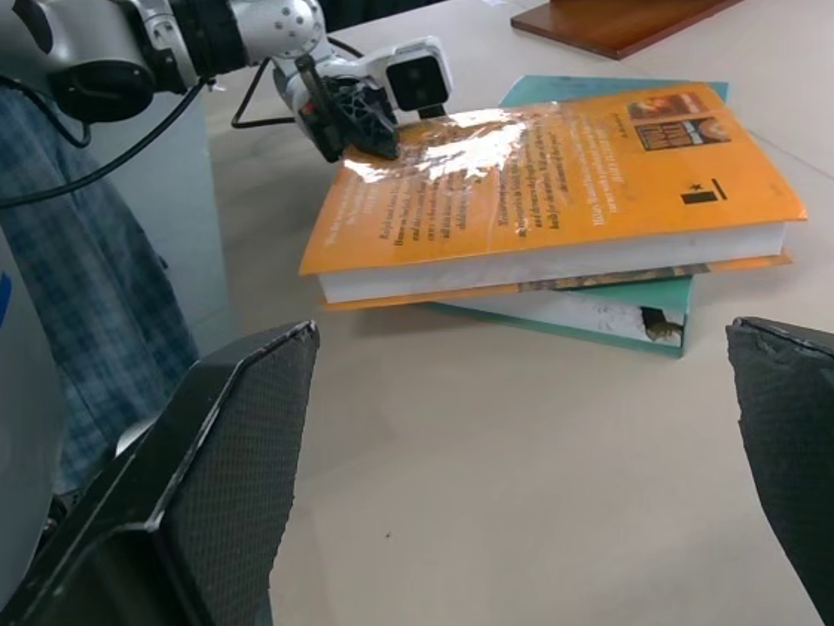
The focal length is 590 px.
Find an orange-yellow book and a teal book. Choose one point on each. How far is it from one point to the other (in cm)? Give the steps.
Orange-yellow book: pixel (632, 182), depth ≈ 30.5 cm
Teal book: pixel (635, 315), depth ≈ 28.1 cm
Offset across the image ≈ 6.9 cm
Depth offset = 30.5 - 28.1 = 2.4 cm
Total distance = sqrt(offset across the image^2 + depth offset^2) = sqrt(6.9^2 + 2.4^2) = 7.3 cm
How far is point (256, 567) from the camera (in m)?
0.07
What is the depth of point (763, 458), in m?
0.09
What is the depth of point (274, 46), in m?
0.40
